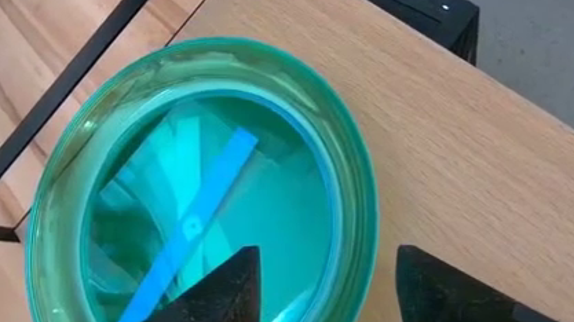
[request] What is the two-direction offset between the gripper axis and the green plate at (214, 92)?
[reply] Left 43 millimeters / up 27 millimeters
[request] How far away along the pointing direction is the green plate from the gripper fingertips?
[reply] 93 millimeters
